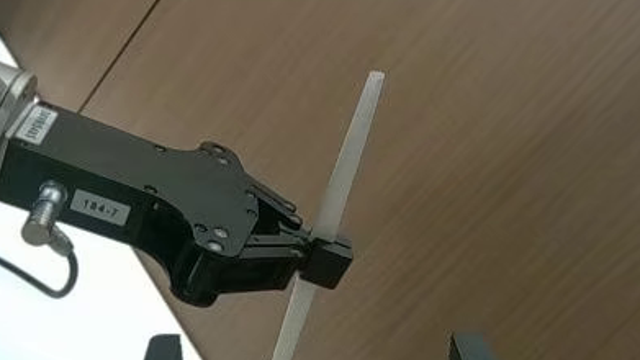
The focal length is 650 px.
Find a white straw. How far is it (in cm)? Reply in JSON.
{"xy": [326, 226], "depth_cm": 27.4}
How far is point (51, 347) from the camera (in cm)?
47.5
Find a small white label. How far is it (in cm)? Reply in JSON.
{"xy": [89, 203], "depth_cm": 23.8}
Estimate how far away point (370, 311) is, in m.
0.52
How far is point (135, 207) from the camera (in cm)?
24.1
